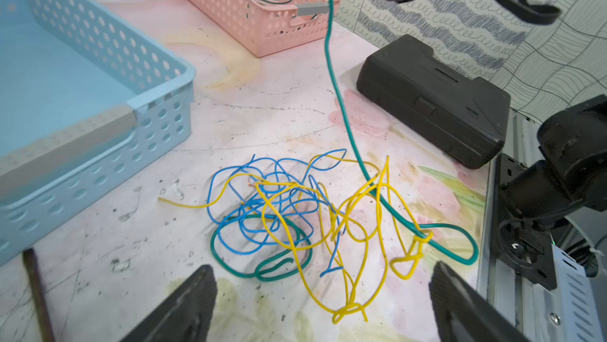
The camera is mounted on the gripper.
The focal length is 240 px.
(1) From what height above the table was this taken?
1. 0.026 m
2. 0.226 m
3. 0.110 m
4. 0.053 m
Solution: 2
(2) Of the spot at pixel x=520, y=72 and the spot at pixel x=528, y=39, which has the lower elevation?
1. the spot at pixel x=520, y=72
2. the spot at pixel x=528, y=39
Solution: 1
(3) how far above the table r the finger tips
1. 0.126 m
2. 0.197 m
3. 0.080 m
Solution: 1
